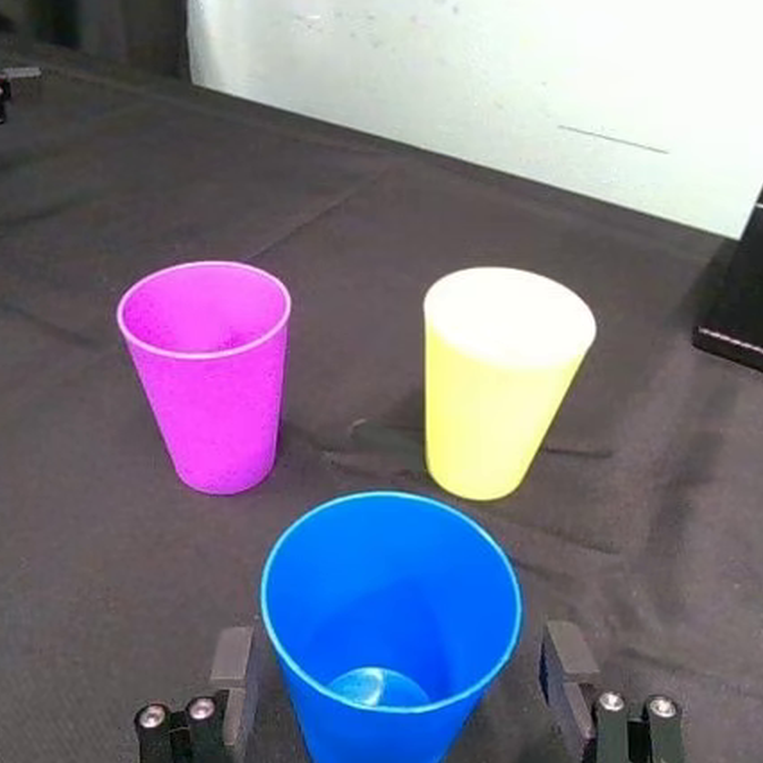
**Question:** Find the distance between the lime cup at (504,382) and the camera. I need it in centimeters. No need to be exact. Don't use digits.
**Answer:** twenty-five centimetres

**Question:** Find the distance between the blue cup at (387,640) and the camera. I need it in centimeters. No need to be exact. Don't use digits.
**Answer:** twenty-three centimetres

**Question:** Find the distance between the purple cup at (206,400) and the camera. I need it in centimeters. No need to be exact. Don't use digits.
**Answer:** twenty-five centimetres

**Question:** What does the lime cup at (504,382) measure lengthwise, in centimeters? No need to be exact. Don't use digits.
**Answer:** ten centimetres

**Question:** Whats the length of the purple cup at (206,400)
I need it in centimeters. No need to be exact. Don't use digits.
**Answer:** ten centimetres

